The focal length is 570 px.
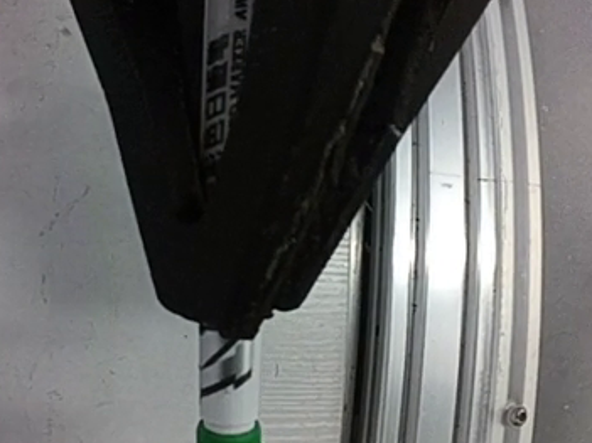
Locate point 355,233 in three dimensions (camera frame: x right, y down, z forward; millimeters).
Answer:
(29, 6, 282)

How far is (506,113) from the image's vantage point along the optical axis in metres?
0.299

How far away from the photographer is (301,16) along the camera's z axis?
5.9 centimetres

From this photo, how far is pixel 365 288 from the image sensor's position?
278 millimetres

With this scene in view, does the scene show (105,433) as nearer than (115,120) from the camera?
No

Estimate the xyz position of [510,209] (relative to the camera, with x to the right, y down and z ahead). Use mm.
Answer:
(114, -5, 291)

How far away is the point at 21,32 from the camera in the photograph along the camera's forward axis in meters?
0.256

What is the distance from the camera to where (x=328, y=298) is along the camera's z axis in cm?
27.3

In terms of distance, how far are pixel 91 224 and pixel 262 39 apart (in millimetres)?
210

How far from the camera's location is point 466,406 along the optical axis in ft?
0.892

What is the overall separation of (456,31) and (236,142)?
38mm

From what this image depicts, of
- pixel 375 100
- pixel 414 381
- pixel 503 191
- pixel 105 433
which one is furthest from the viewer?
pixel 503 191

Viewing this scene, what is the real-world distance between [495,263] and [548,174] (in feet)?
0.211

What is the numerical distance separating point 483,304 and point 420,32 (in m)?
0.228

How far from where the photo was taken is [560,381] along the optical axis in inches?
11.25

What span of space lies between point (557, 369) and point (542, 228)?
7.7cm

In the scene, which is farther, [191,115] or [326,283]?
[326,283]

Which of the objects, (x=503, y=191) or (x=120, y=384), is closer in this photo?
(x=120, y=384)

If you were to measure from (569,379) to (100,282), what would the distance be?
0.822ft

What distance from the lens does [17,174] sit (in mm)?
247

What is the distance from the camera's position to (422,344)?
0.270 metres

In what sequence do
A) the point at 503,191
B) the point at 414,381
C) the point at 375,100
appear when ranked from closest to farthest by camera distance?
1. the point at 375,100
2. the point at 414,381
3. the point at 503,191

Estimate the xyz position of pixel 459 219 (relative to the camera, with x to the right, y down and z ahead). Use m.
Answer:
(0.083, 0.000, 0.284)
